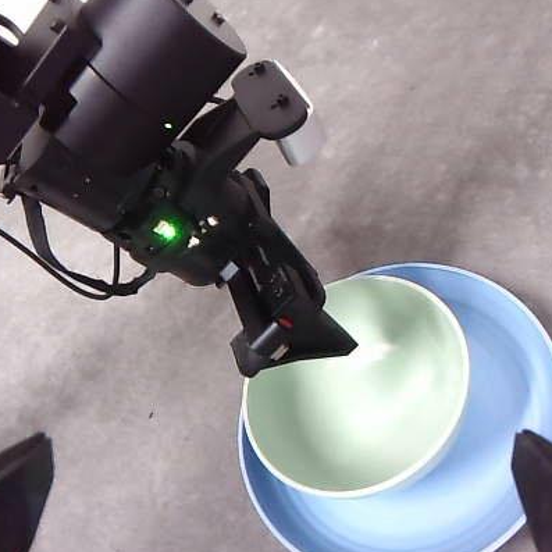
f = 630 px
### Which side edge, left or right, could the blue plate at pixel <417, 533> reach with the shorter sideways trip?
Right.

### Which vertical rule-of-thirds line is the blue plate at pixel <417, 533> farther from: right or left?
Left.

